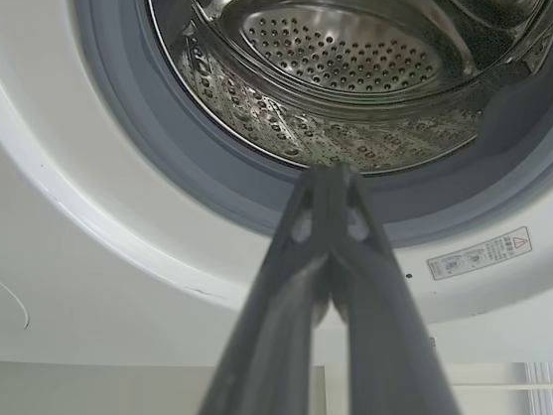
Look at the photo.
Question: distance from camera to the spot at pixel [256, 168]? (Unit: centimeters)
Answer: 42.1cm.

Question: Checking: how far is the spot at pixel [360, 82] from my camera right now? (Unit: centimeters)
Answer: 73.3cm.

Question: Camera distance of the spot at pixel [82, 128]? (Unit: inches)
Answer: 14.6in.

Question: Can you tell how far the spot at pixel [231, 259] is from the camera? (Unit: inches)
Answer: 16.9in.

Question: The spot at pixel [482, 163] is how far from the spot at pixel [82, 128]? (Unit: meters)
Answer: 0.299m.

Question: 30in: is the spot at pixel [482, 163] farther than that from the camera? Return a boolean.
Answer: False

